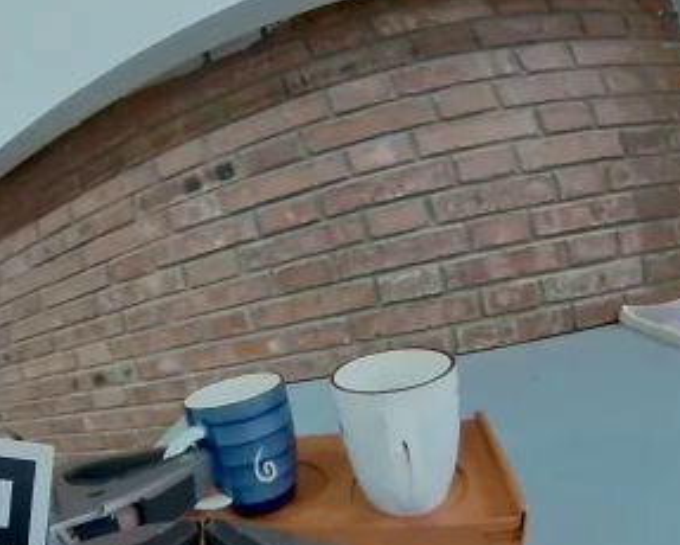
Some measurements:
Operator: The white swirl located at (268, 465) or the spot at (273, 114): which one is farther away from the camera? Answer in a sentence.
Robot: Between the white swirl located at (268, 465) and the spot at (273, 114), the object deeper in the scene is the spot at (273, 114).
